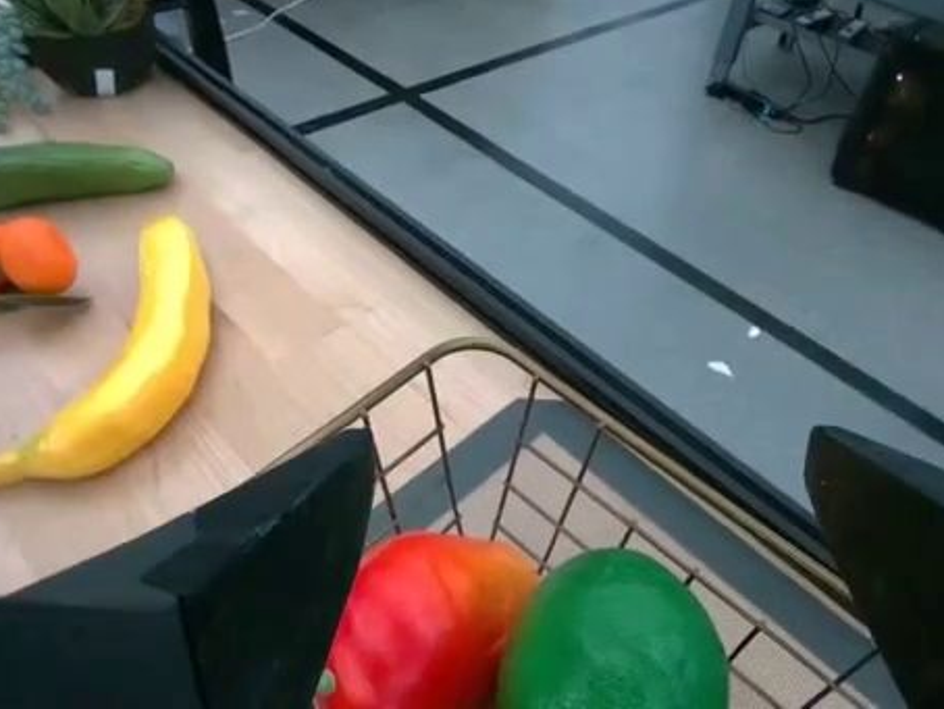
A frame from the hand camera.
How far do I shift left or right to line up with the banana @ (x=127, y=408)?
(a) left: 19.9 centimetres
(b) right: 19.9 centimetres
(a)
If we only count the gripper's forward direction, how far is the banana @ (x=127, y=408) from the fingertips?
(a) 9.4 centimetres
(b) 37.7 centimetres
(c) 18.8 centimetres
(d) 75.5 centimetres
(c)
